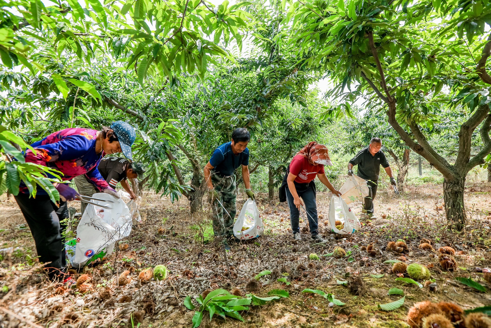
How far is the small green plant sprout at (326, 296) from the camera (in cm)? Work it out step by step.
Opposite edges: (304, 289), (344, 304)
Real span ≈ 31.2 cm
Span in pixels = √((344 - 304)² + (304 - 289)²) = 43 px
Focal length ≈ 210 px
Distance = focal length · real span / span in pixels = 210 · 31.2 / 43 = 152.4 cm
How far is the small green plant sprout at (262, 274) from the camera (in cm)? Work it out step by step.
Opposite edges: (254, 278), (269, 270)
Real span ≈ 15.6 cm
Span in pixels = √((269 - 254)² + (278 - 270)²) = 17 px
Distance = focal length · real span / span in pixels = 210 · 15.6 / 17 = 192.7 cm
